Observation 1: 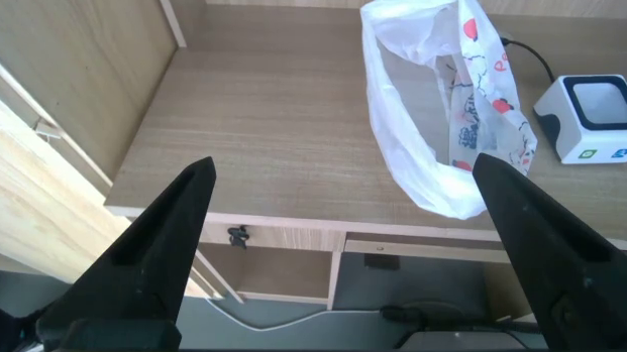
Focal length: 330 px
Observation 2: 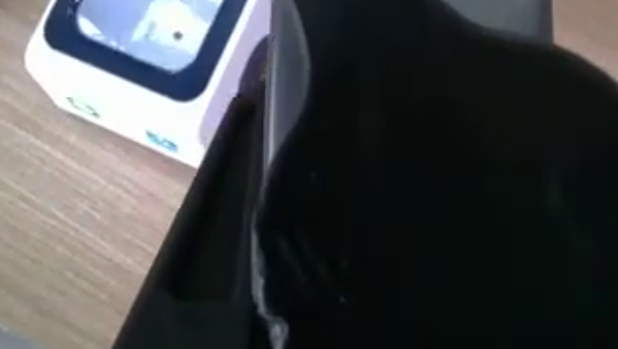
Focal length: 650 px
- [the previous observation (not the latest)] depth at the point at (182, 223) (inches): 3.9
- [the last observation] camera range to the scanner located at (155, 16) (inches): 11.3
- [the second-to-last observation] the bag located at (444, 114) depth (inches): 20.4
